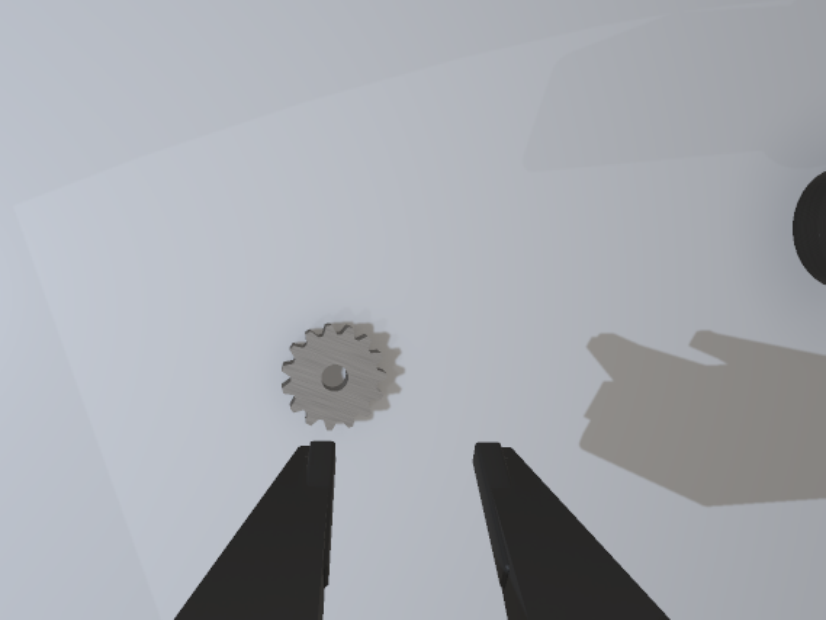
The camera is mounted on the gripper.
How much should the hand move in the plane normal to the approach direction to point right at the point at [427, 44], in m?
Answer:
Right 0.019 metres / up 0.068 metres.
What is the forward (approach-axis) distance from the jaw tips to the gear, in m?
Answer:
0.081 metres.
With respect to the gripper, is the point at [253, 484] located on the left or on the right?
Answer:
Left.
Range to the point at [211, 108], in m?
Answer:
0.217 metres.
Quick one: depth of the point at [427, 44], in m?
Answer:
0.230 metres.
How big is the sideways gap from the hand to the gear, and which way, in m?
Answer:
Left 0.019 metres.
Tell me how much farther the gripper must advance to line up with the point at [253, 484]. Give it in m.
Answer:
0.064 metres.
